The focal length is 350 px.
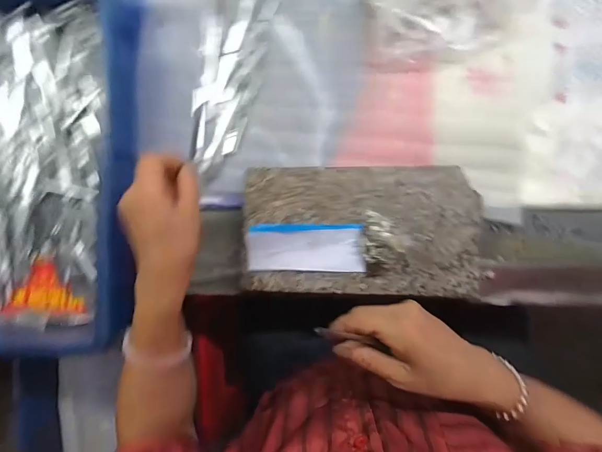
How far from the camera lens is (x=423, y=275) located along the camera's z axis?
35.3 cm

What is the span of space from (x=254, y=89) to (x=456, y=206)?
0.267m

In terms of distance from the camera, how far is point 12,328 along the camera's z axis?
1.489ft

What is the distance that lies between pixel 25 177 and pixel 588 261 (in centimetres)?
65.4

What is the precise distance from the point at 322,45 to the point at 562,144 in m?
0.283

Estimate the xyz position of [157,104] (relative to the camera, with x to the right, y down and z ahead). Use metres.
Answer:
(-0.178, -0.151, 0.437)

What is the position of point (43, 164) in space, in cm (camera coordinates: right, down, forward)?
(-31.5, -7.6, 43.1)

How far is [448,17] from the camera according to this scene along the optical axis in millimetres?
368

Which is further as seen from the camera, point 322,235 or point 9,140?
point 9,140

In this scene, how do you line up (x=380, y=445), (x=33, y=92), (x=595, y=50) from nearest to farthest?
(x=380, y=445) → (x=595, y=50) → (x=33, y=92)

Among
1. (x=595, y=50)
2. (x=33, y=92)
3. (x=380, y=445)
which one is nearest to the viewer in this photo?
(x=380, y=445)

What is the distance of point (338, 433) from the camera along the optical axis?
323 millimetres

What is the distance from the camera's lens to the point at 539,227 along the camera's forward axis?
36.7 cm

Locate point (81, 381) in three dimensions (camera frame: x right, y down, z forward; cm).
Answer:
(-40.1, 28.3, 64.3)

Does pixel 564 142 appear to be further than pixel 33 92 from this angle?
No

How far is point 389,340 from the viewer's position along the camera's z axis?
0.278 metres

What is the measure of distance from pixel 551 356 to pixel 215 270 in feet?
3.905

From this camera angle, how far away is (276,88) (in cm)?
42.2

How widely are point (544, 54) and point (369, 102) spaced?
189 millimetres

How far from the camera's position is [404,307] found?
0.303 meters

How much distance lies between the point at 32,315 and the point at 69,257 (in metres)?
0.098

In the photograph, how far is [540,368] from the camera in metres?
1.149

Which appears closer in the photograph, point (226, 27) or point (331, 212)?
point (331, 212)
